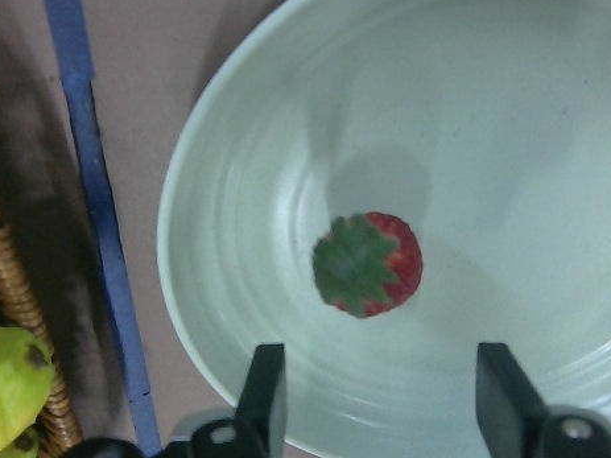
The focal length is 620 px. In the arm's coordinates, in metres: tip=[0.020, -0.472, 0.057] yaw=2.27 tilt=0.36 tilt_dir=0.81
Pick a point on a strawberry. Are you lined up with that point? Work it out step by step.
Strawberry: pixel (368, 259)
Going straight down, the gripper lands at: (372, 274)
Offset right in the image ~ -0.001 m
Offset up in the image ~ 0.005 m
Image right, in the arm's axes = (cos(yaw), sin(yaw)) = (cos(2.27), sin(2.27)) = (-0.644, 0.765)
Image up, in the arm's axes = (-sin(yaw), cos(yaw)) = (-0.765, -0.644)
Move = offset right * image right + offset up * image up = -0.001 * (-0.644, 0.765) + 0.005 * (-0.765, -0.644) = (-0.003, -0.004) m
New position = tip + move = (0.020, -0.472) + (-0.003, -0.004) = (0.017, -0.476) m
Distance to move = sqrt((-0.003)**2 + (-0.004)**2) = 0.005 m
Lined up (within 0.02 m)? 0.005 < 0.02, so yes
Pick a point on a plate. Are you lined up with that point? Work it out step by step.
Plate: pixel (517, 81)
Going straight down, the gripper lands at: (372, 274)
Offset right in the image ~ 0.040 m
Offset up in the image ~ 0.059 m
Image right, in the arm's axes = (cos(yaw), sin(yaw)) = (cos(2.27), sin(2.27)) = (-0.644, 0.765)
Image up, in the arm's axes = (-sin(yaw), cos(yaw)) = (-0.765, -0.644)
Move = offset right * image right + offset up * image up = 0.040 * (-0.644, 0.765) + 0.059 * (-0.765, -0.644) = (-0.071, -0.007) m
New position = tip + move = (0.020, -0.472) + (-0.071, -0.007) = (-0.051, -0.479) m
Distance to move = sqrt((-0.071)**2 + (-0.007)**2) = 0.071 m
Lined up (within 0.02 m)? 0.071 >= 0.02, so no
